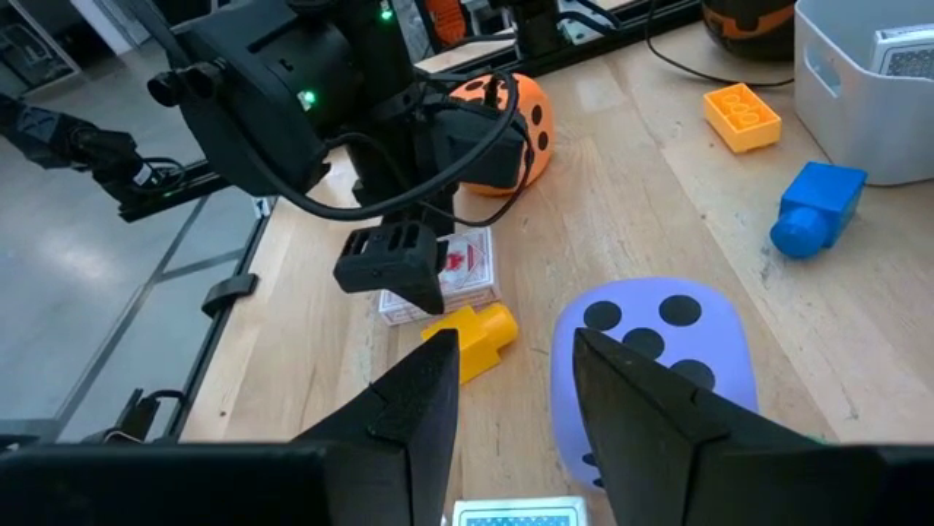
Which edge of the photo, left or right, is the purple die at x=669, y=316 farther from? left
To separate the purple die at x=669, y=316 from the gripper, is it good advice to move the purple die at x=669, y=316 toward the camera image's left? no
